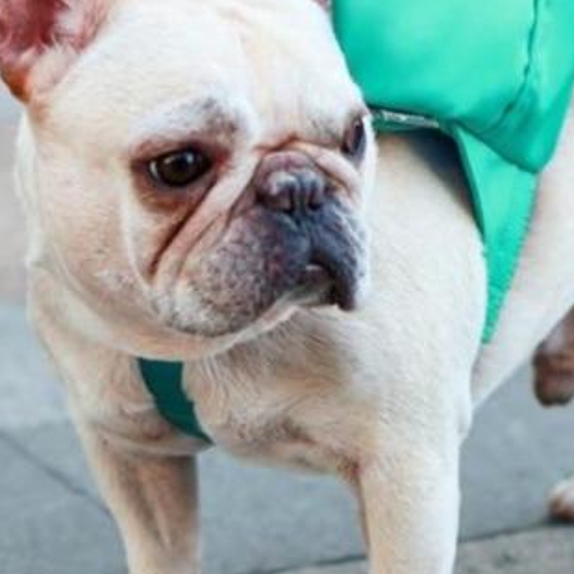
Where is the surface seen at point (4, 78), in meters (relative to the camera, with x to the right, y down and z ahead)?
(-0.39, -0.29, 3.73)

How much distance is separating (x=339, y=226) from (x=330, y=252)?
4cm

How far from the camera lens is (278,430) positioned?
12.9ft

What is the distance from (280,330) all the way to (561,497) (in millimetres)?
1600

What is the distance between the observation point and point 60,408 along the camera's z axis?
5.99 m

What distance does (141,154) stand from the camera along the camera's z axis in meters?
3.56

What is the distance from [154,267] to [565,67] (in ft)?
3.06

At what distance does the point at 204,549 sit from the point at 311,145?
5.64ft

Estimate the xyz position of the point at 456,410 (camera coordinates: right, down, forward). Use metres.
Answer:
(0.25, 0.18, 4.03)

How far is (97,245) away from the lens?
3665mm

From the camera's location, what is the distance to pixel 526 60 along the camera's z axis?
13.5ft

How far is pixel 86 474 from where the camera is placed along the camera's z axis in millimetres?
5546

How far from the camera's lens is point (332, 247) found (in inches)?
141

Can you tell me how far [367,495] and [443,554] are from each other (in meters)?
0.15

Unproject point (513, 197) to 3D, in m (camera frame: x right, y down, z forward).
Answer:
(0.35, -0.14, 4.15)

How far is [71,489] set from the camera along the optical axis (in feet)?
18.0

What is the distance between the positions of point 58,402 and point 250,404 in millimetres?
2181

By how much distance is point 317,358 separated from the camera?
3.87 metres
